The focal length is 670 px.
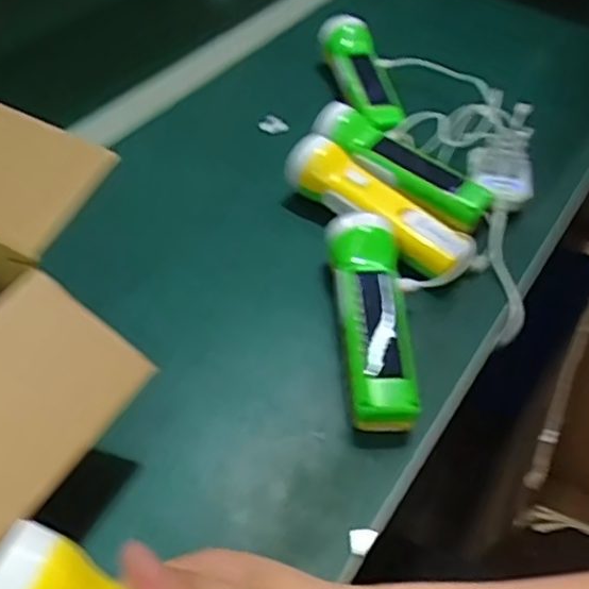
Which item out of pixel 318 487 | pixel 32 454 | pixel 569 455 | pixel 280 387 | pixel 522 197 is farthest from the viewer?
pixel 569 455

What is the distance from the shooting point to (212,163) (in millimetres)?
700

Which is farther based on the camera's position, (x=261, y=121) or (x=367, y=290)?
(x=261, y=121)

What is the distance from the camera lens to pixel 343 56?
694 mm

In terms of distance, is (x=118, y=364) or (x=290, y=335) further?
(x=290, y=335)

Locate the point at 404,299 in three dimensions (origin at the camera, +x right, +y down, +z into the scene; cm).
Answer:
(8.4, 0.4, 51.1)

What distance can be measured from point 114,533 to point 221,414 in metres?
0.102

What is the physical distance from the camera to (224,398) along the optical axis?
0.470 meters

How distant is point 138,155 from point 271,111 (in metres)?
0.168

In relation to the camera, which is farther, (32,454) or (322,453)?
(322,453)

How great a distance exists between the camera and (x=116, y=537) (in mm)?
406

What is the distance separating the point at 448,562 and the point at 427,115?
1.458ft

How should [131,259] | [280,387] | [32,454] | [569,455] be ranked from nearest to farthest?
[32,454]
[280,387]
[131,259]
[569,455]

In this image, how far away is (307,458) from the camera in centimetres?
44.0

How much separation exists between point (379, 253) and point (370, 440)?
14.1 centimetres

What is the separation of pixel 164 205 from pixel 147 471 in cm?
35.3

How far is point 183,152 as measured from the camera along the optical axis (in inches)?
28.56

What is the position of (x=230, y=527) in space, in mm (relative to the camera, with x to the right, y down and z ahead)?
(-39, 143, 409)

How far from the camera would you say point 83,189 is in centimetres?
41.3

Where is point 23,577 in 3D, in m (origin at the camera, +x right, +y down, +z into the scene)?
(-0.098, 0.103, 0.243)

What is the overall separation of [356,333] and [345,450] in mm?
80

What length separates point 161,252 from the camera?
662 mm

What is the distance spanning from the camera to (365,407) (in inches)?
17.04
